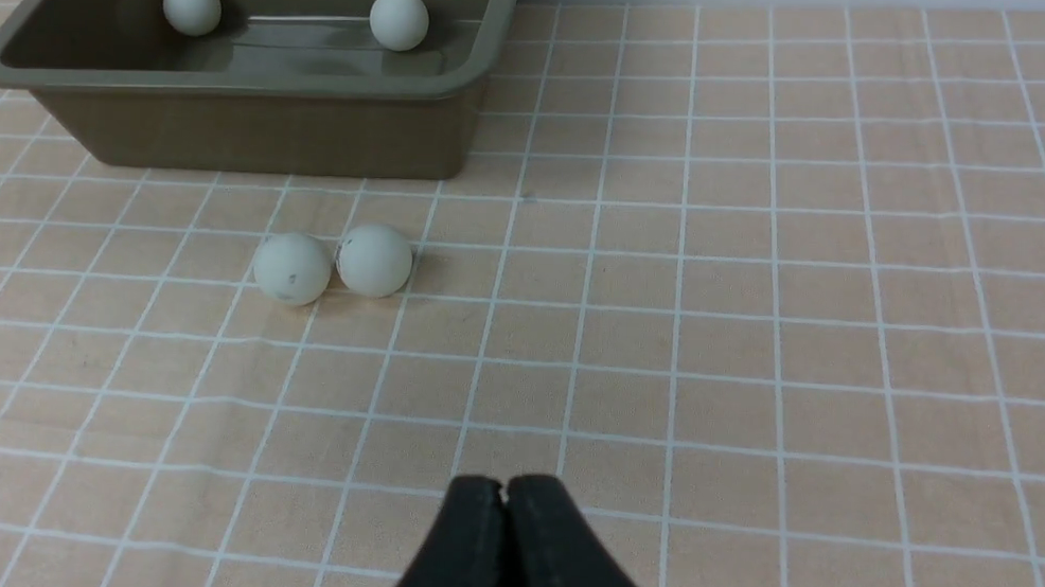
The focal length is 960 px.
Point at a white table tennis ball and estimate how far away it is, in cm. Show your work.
Location: (374, 247)
Edges: (338, 261), (412, 261)
Apparent size = 412 - 338 = 74 px
Actual size ~ 3.9 cm
Depth = focal length * actual size / apparent size = 960 * 3.9 / 74 = 50.6 cm
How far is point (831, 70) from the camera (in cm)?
59.9
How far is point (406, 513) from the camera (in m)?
0.430
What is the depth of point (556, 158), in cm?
57.8
